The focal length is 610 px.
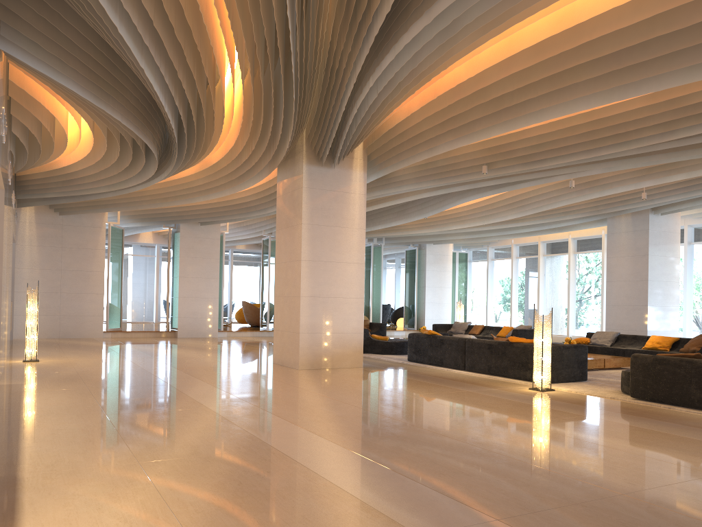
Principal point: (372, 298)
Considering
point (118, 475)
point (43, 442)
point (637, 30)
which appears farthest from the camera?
point (637, 30)

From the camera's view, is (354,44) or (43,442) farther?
(354,44)

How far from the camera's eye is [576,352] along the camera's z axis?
30.4 feet

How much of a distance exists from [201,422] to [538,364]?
4.73 m

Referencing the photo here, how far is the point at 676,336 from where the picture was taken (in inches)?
611

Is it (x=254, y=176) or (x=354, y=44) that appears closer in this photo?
(x=354, y=44)

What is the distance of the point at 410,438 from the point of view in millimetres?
5178

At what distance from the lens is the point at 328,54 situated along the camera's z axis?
731cm

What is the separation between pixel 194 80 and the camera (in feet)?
27.5

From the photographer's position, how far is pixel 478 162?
10825 millimetres

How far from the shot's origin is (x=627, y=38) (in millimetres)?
6053

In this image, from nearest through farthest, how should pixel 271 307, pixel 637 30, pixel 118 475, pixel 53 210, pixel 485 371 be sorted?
1. pixel 118 475
2. pixel 637 30
3. pixel 485 371
4. pixel 53 210
5. pixel 271 307

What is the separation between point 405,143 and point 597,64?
3808 mm

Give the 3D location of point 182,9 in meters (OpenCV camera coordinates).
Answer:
(-1.94, -2.95, 6.21)

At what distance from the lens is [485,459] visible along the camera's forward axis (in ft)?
14.9

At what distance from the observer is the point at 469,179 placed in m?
11.5

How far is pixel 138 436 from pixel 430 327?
61.8 feet

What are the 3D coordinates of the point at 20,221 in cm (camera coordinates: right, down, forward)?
(-976, -215, 1689)

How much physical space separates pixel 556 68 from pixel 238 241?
769 inches

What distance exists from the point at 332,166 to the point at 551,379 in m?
5.14

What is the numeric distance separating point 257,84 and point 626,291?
10522 millimetres

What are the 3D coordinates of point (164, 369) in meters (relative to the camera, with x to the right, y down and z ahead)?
(-3.43, 1.17, 10.03)

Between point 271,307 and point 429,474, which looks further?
point 271,307
